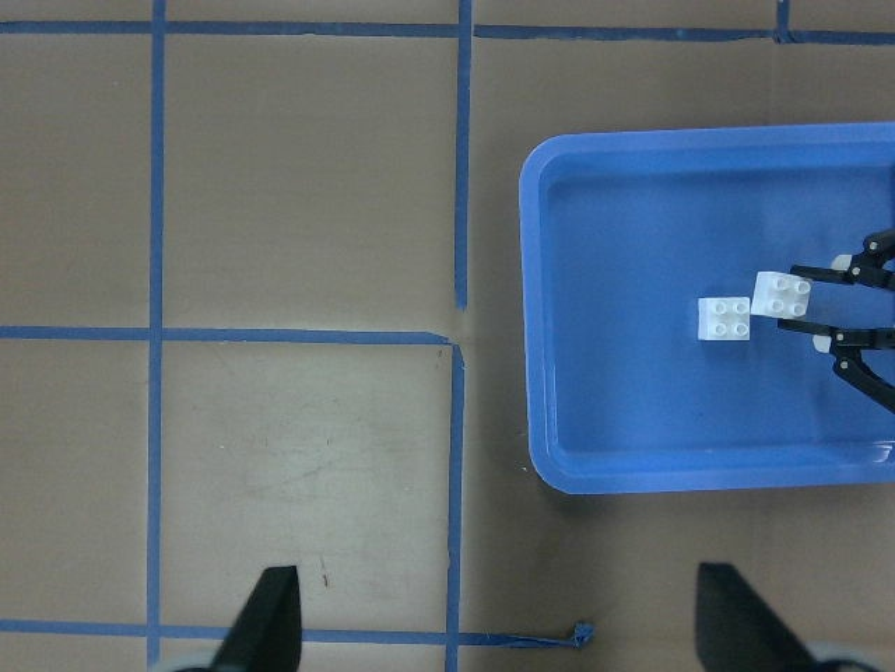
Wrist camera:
Q: how far are the fingertips from the white block @ (722,314) (mm)? No need to be exact.
Answer:
I'd put it at 384 mm.
